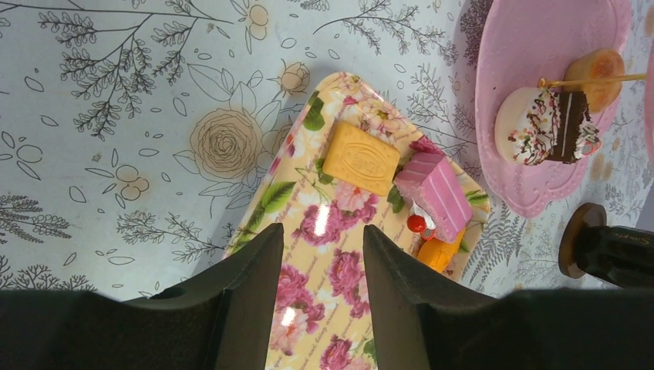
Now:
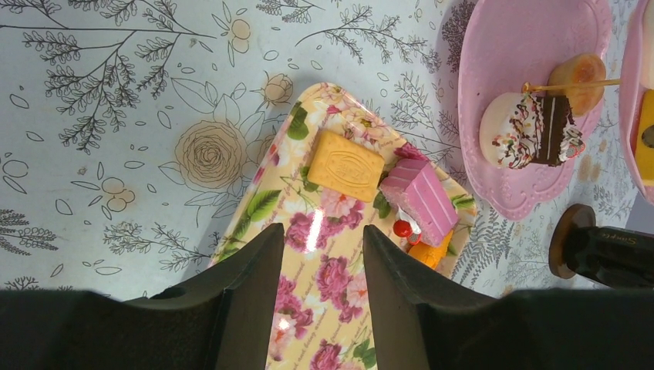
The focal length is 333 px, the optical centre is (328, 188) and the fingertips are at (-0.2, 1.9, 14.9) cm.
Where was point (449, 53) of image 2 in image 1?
[466, 45]
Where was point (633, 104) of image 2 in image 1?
out of view
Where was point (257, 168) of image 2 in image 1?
[273, 159]
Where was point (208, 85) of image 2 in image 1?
[225, 72]
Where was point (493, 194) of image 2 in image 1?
[507, 191]
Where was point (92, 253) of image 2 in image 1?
[105, 243]
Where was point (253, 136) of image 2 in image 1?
[269, 125]
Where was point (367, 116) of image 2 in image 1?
[384, 108]
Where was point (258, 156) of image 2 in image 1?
[274, 146]
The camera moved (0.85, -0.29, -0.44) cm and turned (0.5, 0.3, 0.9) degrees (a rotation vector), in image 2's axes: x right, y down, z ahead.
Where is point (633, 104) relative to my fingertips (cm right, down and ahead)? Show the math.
In image 1: out of view, so can't triangulate
Depth ≈ 19.8 cm
Right of the camera ≈ 18.4 cm
Down from the camera ≈ -5.1 cm
Offset = (right, down, depth) - fingertips = (18.4, -5.1, 19.8) - (-0.2, 1.9, 14.9) = (18.6, -7.0, 4.9) cm
Between the fingers? no
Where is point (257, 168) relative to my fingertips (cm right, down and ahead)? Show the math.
In image 1: (273, 159)
Lens distortion: small, but the parallax is too slight for a reliable depth
Depth ≈ 18.8 cm
Right of the camera = (x - centre x) · depth / focal length = (257 - 328) · 18.8 / 333 = -4.0 cm
Down from the camera = (y - centre y) · depth / focal length = (168 - 188) · 18.8 / 333 = -1.1 cm
Offset = (right, down, depth) - fingertips = (-4.0, -1.1, 18.8) - (-0.2, 1.9, 14.9) = (-3.8, -3.0, 3.9) cm
Between the fingers? no
